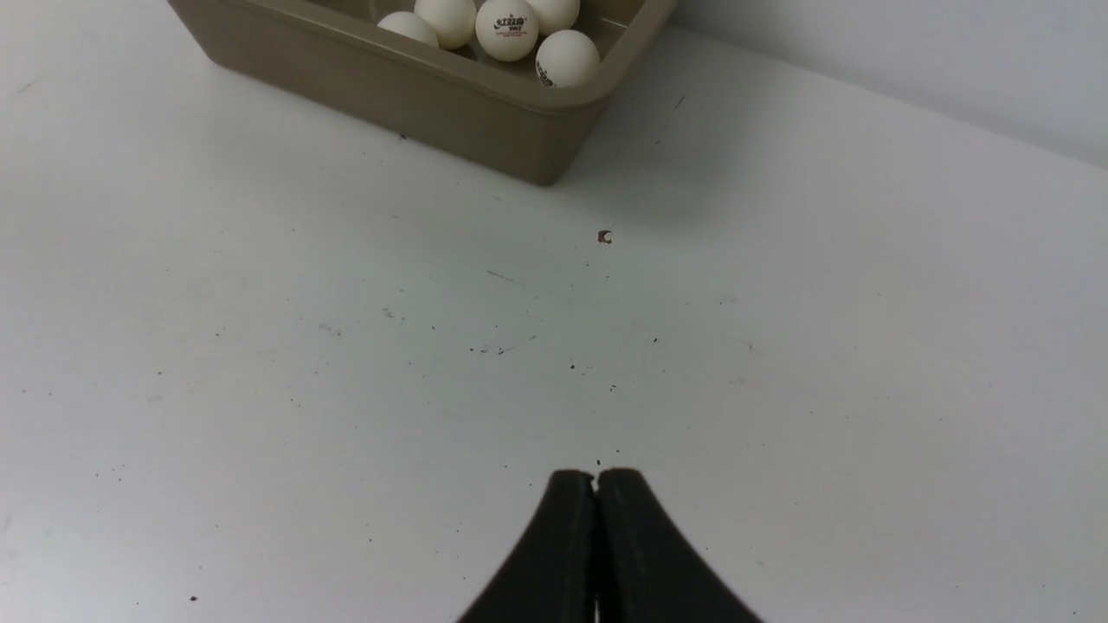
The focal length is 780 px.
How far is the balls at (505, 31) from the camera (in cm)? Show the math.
Real size ~ 3.9 cm
Edges: (475, 31), (537, 31)
Size in pixels = 537 - 475 = 62 px
Distance = focal length * real size / size in pixels = 780 * 3.9 / 62 = 49.1 cm
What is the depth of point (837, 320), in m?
0.421
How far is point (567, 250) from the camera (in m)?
0.433
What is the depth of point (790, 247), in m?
0.447
